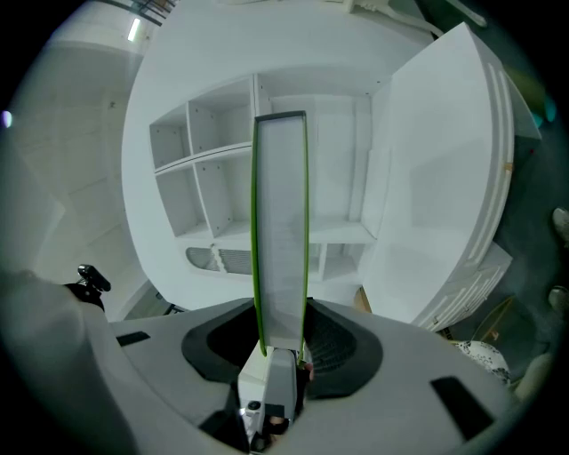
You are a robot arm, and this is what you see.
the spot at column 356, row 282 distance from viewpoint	64.9 centimetres.
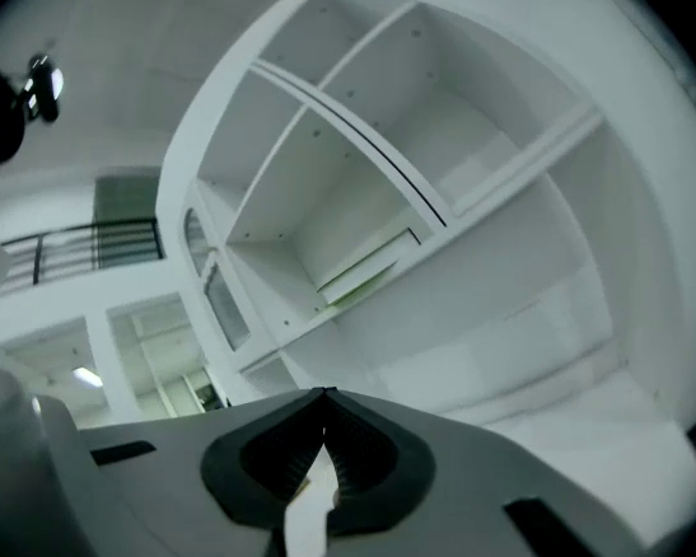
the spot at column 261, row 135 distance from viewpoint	49.6 centimetres.
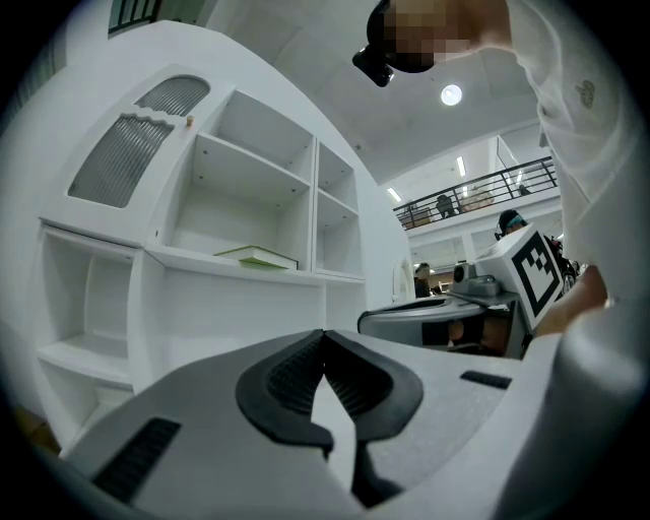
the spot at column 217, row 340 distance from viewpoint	41.2 centimetres.
